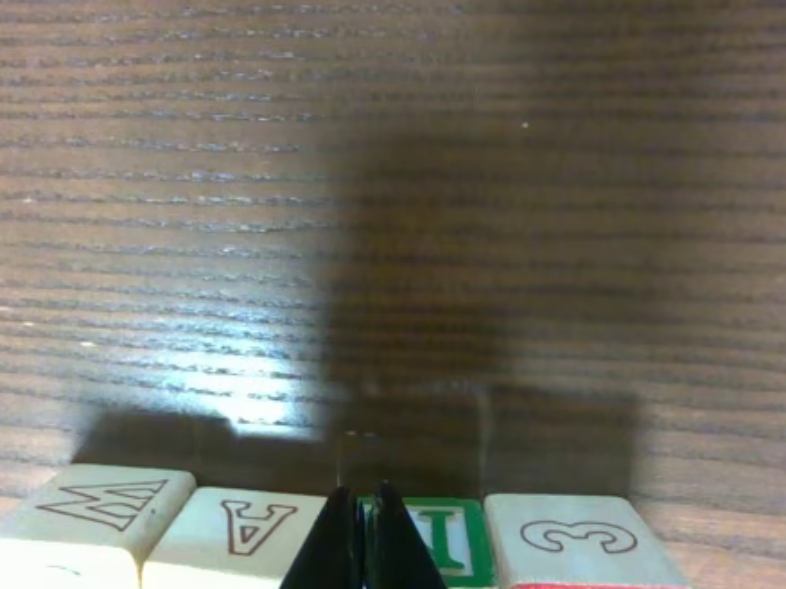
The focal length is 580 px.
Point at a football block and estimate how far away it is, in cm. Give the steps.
Pixel: (593, 582)
Edges: (497, 570), (677, 570)
Apparent size = 677 - 497 = 180 px
Actual size ≈ 2.9 cm
Depth = focal length × actual size / apparent size = 580 × 2.9 / 180 = 9.3 cm
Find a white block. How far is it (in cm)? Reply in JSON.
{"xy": [61, 553], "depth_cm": 9.7}
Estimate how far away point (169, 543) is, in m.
0.103
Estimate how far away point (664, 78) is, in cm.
10.5
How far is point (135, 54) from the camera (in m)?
0.113
